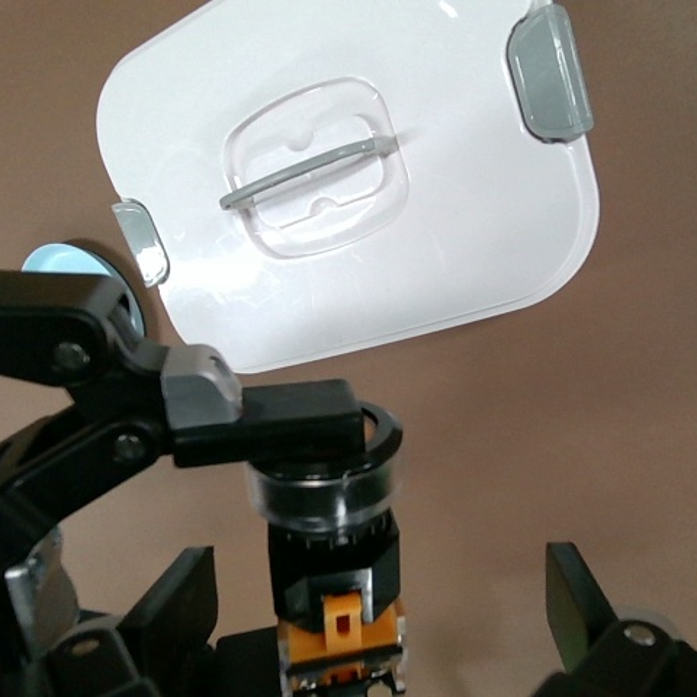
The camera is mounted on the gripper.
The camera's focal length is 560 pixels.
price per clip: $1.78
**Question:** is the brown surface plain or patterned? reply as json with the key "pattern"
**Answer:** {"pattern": "plain"}

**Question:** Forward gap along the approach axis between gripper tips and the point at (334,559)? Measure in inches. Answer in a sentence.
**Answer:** For the fingertips to be even with the point at (334,559), the arm must advance 3.2 inches.

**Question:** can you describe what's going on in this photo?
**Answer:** a white container with a closed lid, grey side clips and a grey handle sits on a plain brown surface, with a light blue round item partly hidden beside it. in the foreground there are black mechanical gripper parts, along with a black and orange piece.

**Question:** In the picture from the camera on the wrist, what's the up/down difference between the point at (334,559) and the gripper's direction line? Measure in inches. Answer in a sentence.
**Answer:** The up/down offset of the point at (334,559) from the tool axis, in the gripper frame, is 1.7 inches down.

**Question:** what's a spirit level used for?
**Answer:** it's used to check whether a surface is perfectly horizontal or vertical.

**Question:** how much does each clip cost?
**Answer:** $1.78 per clip

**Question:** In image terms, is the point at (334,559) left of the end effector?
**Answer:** Yes.

